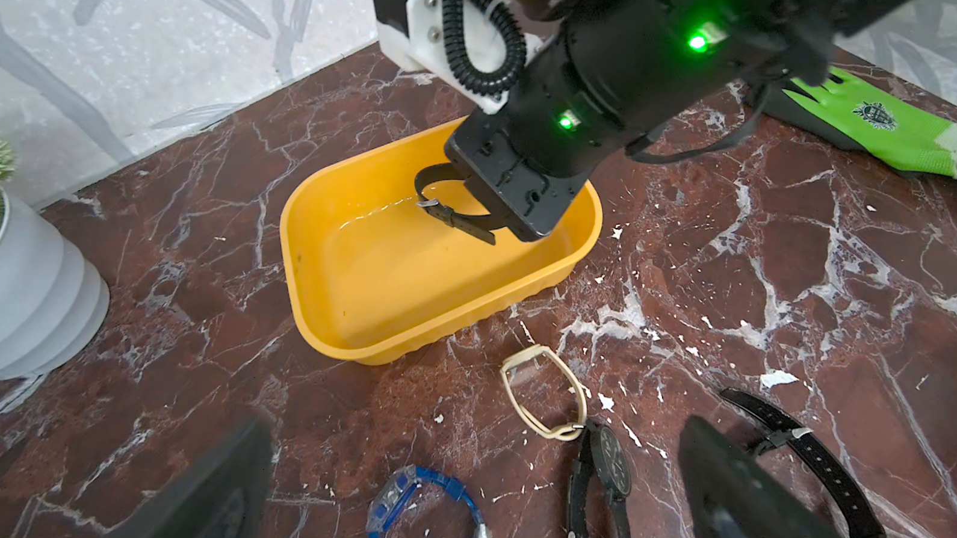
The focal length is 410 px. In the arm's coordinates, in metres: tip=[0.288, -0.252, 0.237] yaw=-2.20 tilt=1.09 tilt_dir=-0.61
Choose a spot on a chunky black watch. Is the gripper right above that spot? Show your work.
Chunky black watch: at (599, 459)
Spot straight below the gripper: (492, 493)
Error right in the image: about 0.069 m
Error up in the image: about 0.016 m
Image right, in the arm's axes = (cos(yaw), sin(yaw)) = (cos(-2.20), sin(-2.20)) = (-0.589, -0.808)
Image up, in the arm's axes = (-sin(yaw), cos(yaw)) = (0.808, -0.589)
Move = error right * image right + error up * image up = 0.069 * (-0.589, -0.808) + 0.016 * (0.808, -0.589) = (-0.028, -0.065) m
Target = tip + move = (0.288, -0.252) + (-0.028, -0.065) = (0.260, -0.317) m
Distance to move = sqrt((-0.028)^2 + (-0.065)^2) = 0.071 m
Lined up (within 0.02 m)? 0.071 >= 0.02, so no
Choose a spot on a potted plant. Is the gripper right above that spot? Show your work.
Potted plant: at (6, 296)
Spot straight below the gripper: (492, 493)
Error right in the image: about -0.326 m
Error up in the image: about 0.101 m
Image right, in the arm's axes = (cos(yaw), sin(yaw)) = (cos(-2.20), sin(-2.20)) = (-0.589, -0.808)
Image up, in the arm's axes = (-sin(yaw), cos(yaw)) = (0.808, -0.589)
Move = error right * image right + error up * image up = -0.326 * (-0.589, -0.808) + 0.101 * (0.808, -0.589) = (0.274, 0.204) m
Target = tip + move = (0.288, -0.252) + (0.274, 0.204) = (0.562, -0.048) m
Distance to move = sqrt(0.274^2 + 0.204^2) = 0.342 m
Lined up (within 0.02 m)? 0.342 >= 0.02, so no
